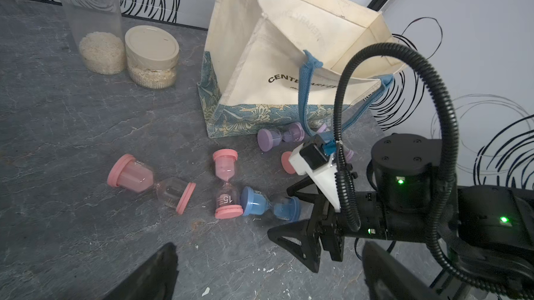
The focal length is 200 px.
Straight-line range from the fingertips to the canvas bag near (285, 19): 15.3 inches.
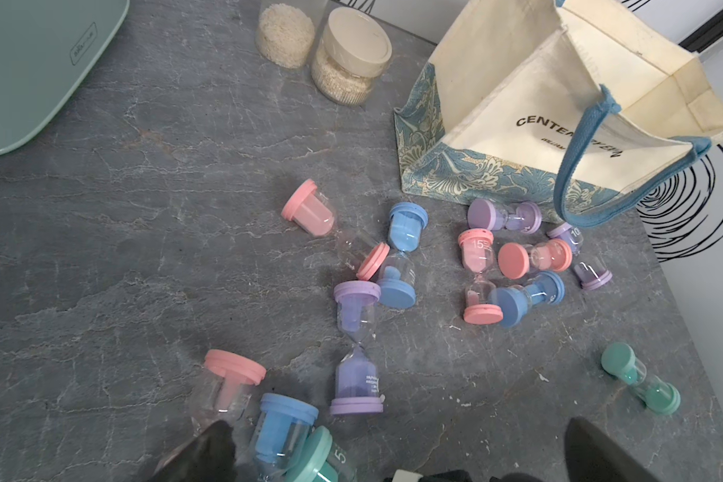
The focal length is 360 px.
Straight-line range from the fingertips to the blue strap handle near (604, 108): 12.0 inches.
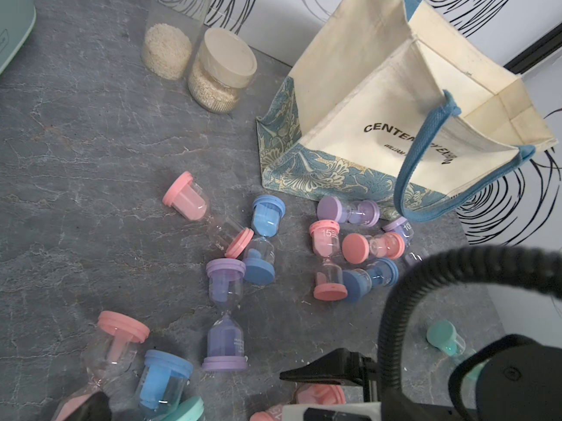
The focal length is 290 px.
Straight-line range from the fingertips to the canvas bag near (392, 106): 13.2 inches.
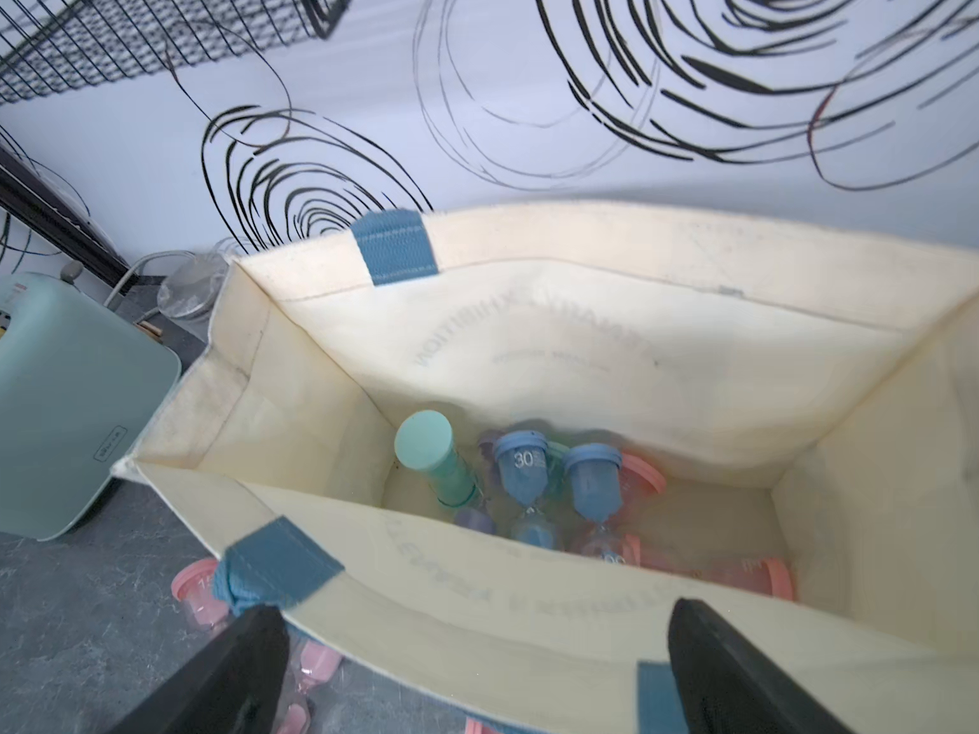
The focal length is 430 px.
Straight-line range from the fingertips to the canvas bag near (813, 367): 7.5 inches.
